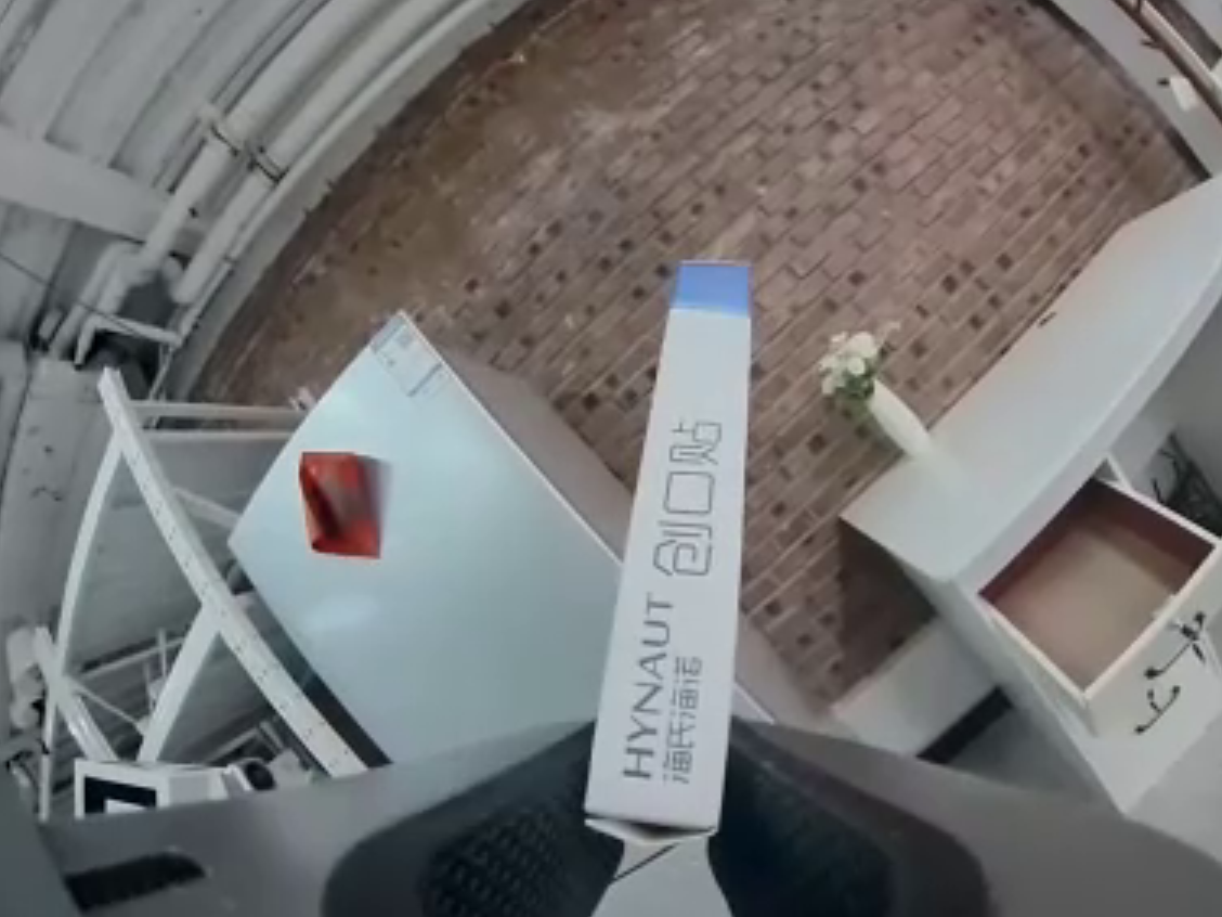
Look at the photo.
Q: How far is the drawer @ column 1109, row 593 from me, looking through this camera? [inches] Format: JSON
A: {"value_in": 24.1}
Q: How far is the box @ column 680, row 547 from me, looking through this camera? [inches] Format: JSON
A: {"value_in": 3.9}
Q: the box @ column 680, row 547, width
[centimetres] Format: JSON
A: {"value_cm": 2.4}
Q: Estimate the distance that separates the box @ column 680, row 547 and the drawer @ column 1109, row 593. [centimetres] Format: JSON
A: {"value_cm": 86.0}
